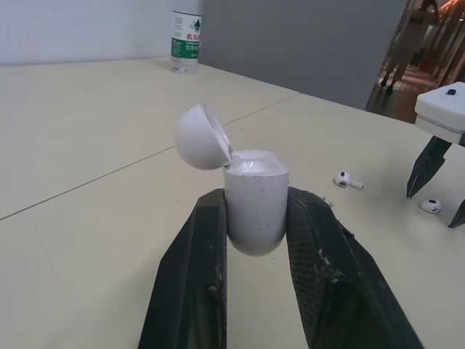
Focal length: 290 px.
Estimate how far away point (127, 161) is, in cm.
28.7
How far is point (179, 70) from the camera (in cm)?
66.2
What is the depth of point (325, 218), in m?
0.072
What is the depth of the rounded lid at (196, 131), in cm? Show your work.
True size: about 1.9 cm
Edge pixels: (186, 111), (214, 169)
Size in pixels = sqrt((214 - 186)^2 + (169 - 111)^2) = 64 px
Distance from the camera = focal length * true size / size in pixels = 290 * 1.9 / 64 = 8.6 cm
